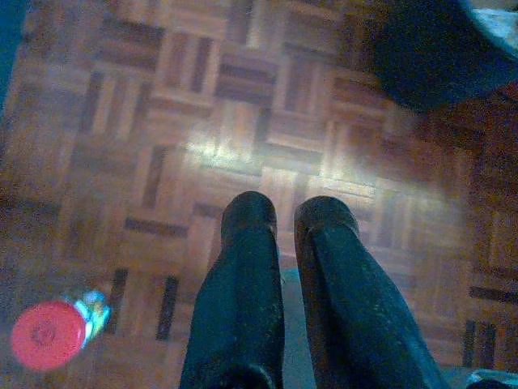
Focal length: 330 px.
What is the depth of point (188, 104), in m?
0.662
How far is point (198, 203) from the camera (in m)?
0.636
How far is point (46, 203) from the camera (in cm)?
60.7
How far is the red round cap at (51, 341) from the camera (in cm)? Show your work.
Real span ≈ 9.7 cm
Edge pixels: (26, 311), (68, 360)
Span in the image = √((68 − 26)² + (360 − 311)²) = 65 px
Depth = focal length × real span / span in the image = 330 × 9.7 / 65 = 49.2 cm
